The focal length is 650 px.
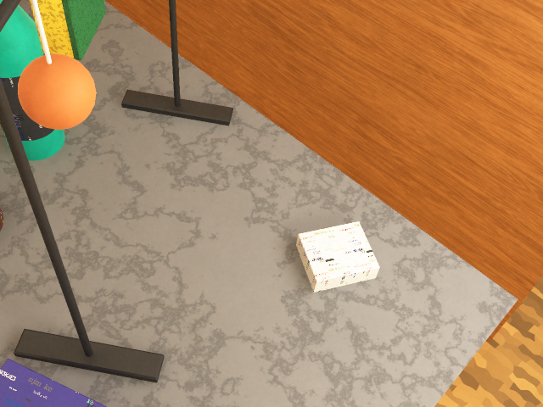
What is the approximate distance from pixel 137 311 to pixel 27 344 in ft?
0.41

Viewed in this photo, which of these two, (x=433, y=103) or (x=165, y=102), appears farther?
(x=433, y=103)

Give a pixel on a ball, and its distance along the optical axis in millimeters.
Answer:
(57, 91), 472 millimeters

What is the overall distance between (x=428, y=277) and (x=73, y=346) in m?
0.43

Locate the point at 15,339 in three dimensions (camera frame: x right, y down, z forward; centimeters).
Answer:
(-28.7, 15.3, 73.5)

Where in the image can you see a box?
(337,256)

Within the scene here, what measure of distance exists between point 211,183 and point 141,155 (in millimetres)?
109

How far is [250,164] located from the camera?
91.5 cm

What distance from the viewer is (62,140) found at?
2.965 ft

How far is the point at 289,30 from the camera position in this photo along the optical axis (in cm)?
136.5

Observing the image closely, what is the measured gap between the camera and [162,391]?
2.338 feet

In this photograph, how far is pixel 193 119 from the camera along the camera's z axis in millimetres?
954

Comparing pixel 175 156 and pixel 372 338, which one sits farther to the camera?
pixel 175 156

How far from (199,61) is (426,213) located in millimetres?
698

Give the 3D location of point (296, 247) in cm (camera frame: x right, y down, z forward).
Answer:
(3.2, 5.6, 83.8)

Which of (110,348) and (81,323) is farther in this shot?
(110,348)

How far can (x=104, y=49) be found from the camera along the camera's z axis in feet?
3.39

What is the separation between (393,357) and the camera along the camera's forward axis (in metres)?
0.76

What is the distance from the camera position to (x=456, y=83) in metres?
1.14
